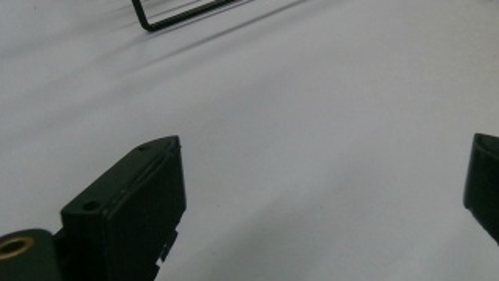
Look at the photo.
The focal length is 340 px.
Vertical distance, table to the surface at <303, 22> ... 0.000 metres
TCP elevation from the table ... 0.039 metres
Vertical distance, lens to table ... 0.133 metres
